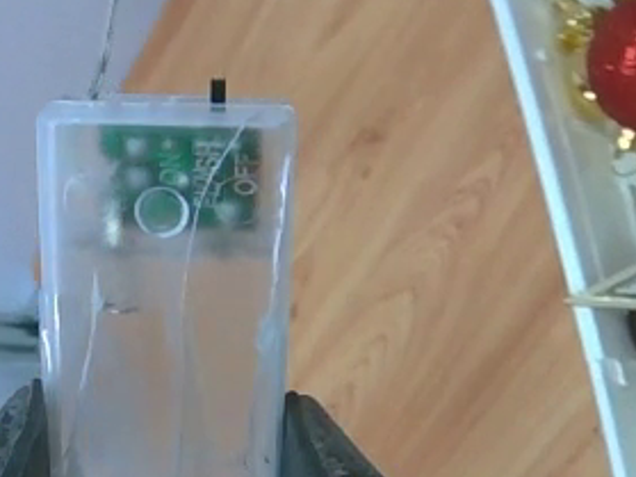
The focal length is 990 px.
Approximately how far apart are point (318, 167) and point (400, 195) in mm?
68

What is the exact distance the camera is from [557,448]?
0.485 m

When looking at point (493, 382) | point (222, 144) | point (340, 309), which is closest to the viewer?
point (222, 144)

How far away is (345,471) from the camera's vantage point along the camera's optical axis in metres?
0.109

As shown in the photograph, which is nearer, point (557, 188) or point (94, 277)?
point (94, 277)

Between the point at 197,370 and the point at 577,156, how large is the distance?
0.344m

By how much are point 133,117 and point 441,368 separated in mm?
425

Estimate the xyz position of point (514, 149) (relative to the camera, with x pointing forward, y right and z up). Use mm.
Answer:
(524, 98, 45)

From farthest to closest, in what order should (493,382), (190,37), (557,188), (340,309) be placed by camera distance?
1. (190,37)
2. (340,309)
3. (493,382)
4. (557,188)

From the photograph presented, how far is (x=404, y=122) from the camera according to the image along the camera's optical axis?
0.575m

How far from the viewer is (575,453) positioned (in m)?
0.479

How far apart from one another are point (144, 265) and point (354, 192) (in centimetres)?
46.1

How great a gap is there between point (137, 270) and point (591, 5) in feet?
1.266

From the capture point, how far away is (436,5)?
1.872 feet

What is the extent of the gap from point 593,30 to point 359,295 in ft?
0.709

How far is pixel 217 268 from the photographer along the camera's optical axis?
0.444 ft

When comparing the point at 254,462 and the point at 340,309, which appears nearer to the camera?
the point at 254,462

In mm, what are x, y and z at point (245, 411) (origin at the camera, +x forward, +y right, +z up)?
(141, -11, -25)

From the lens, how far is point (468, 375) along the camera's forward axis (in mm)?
523

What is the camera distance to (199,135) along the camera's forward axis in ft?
0.426

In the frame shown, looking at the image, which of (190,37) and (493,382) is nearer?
(493,382)

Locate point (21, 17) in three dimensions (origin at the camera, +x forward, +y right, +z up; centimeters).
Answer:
(68.8, -21.1, 15.8)

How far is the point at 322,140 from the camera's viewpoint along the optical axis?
0.616 meters
